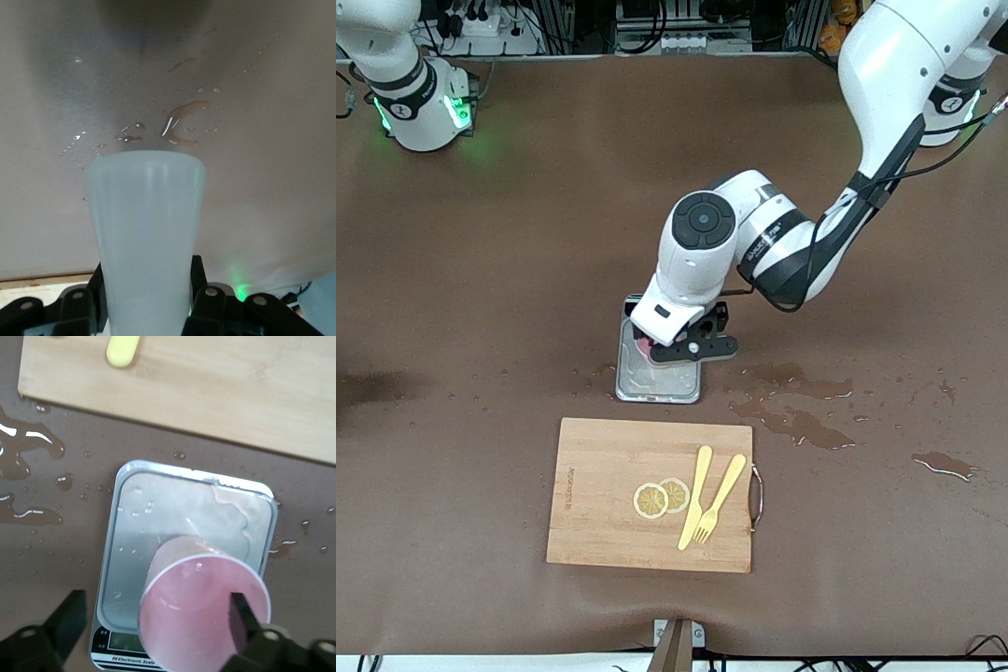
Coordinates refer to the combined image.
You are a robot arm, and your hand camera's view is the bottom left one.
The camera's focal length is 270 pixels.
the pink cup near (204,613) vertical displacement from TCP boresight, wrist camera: Down: 2.6 cm.
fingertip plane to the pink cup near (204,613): 4.6 cm.
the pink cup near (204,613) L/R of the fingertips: Right.
